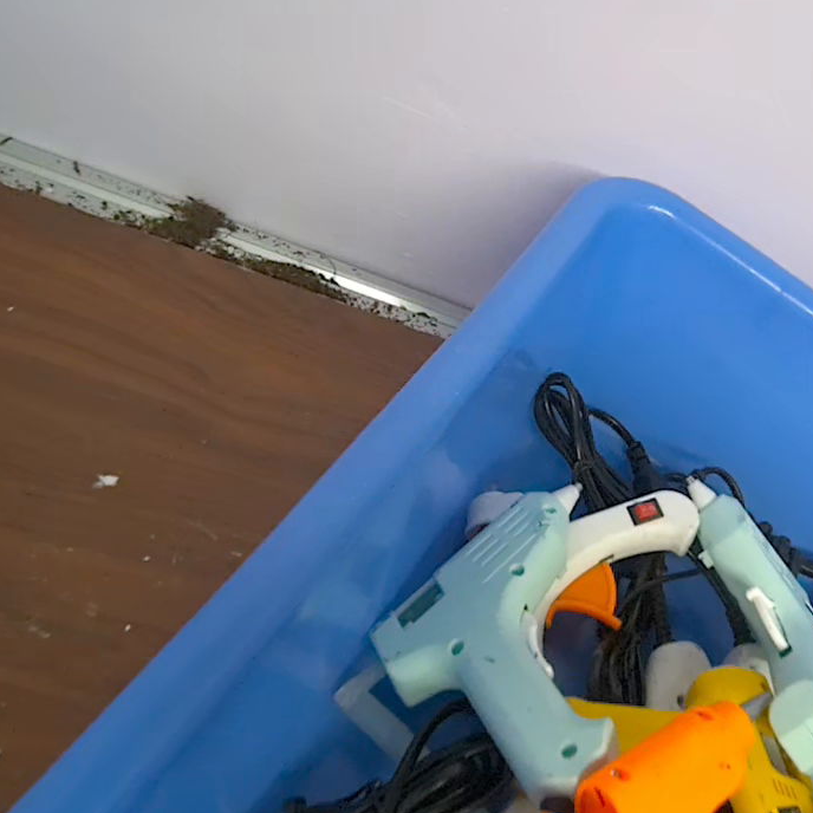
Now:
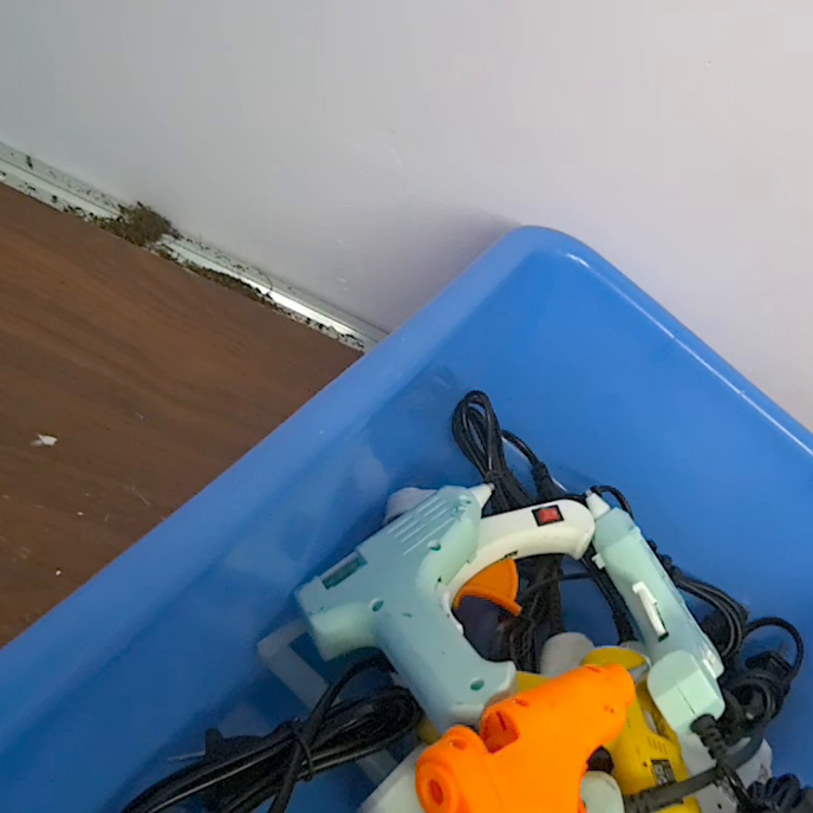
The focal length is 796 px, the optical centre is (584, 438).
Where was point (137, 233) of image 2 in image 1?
[190, 231]
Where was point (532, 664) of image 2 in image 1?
[636, 689]
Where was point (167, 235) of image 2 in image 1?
[222, 229]
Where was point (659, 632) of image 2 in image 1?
[781, 647]
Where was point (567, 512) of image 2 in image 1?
[667, 505]
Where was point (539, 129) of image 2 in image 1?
[604, 61]
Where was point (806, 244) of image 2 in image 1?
out of view
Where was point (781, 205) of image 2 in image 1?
out of view
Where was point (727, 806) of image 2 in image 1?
out of view
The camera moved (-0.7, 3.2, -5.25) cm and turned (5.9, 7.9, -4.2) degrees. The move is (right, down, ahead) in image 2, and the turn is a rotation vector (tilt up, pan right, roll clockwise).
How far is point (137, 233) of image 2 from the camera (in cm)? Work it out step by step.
Same point in image 1: (190, 231)
Lens distortion: small, but non-square pixels can throw off triangulation
Depth by eye ≈ 46.2 cm
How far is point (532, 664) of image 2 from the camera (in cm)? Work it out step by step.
Same point in image 1: (636, 689)
Lens distortion: small, but non-square pixels can throw off triangulation
Depth by eye ≈ 37.9 cm
